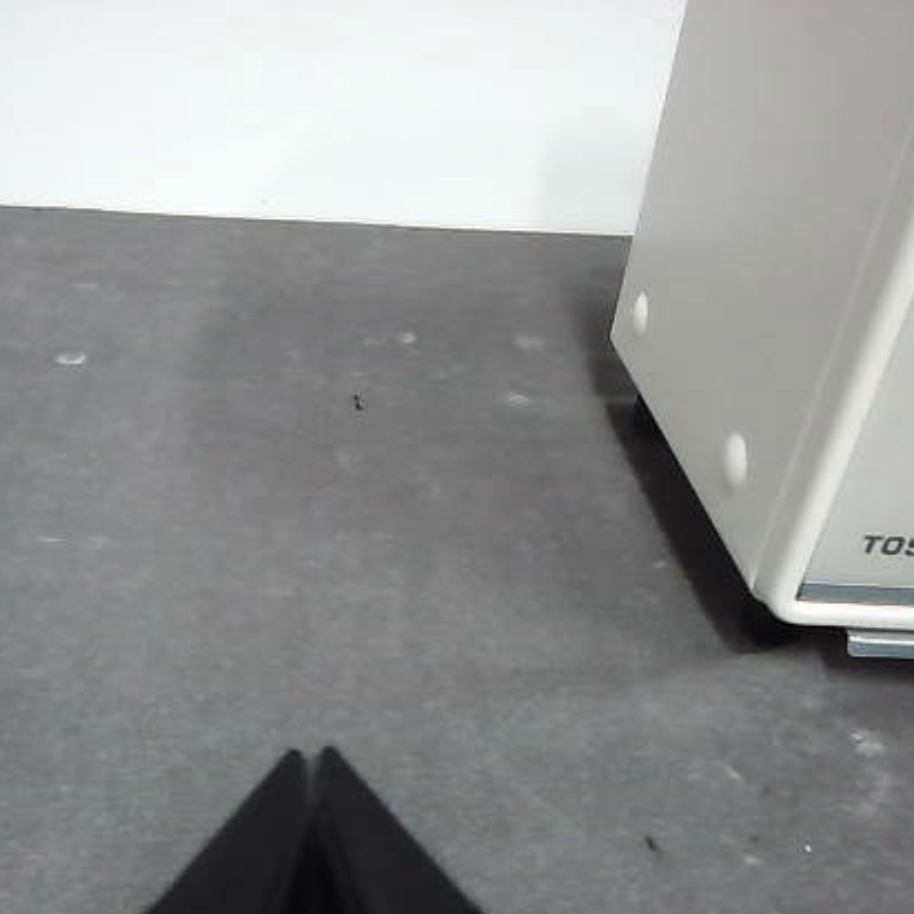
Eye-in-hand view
The cream boxy toaster oven: how far in front of the fingers, along the direction the hand points?
17.4 cm
How much do the fingers need to go left or right to get in line with the cream boxy toaster oven?
13.5 cm right
Report the cream boxy toaster oven's offset above or below the gripper's aim line in the gripper frame.
2.9 cm up
